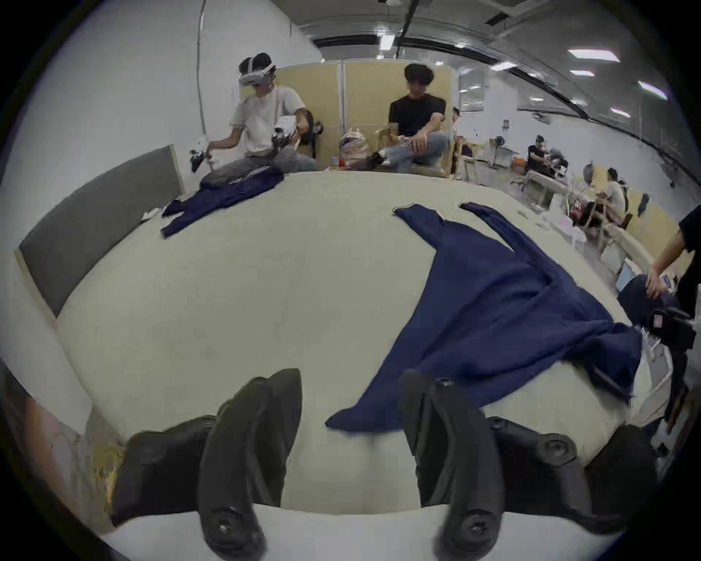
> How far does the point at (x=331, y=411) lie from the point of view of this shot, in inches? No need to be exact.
Depth: 7 in.
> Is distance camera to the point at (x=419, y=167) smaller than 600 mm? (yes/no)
no
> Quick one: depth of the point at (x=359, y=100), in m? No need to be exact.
It's roughly 1.40 m from the lens.
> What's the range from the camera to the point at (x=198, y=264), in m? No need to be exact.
Somewhere near 0.37 m.
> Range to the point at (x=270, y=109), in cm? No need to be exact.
That's 96 cm.
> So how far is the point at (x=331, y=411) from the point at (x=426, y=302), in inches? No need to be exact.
approx 7 in
